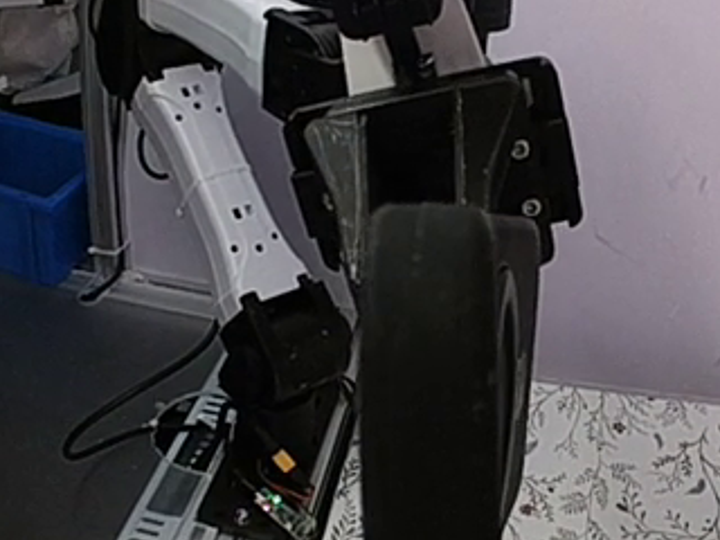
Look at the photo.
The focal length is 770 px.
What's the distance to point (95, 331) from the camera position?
73.6 centimeters
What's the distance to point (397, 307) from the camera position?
6.2 centimeters
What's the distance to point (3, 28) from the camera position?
119.9 centimeters
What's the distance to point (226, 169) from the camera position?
55.6 centimeters
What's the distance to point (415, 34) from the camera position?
25.4 centimeters
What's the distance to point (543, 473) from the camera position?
61.1 centimeters
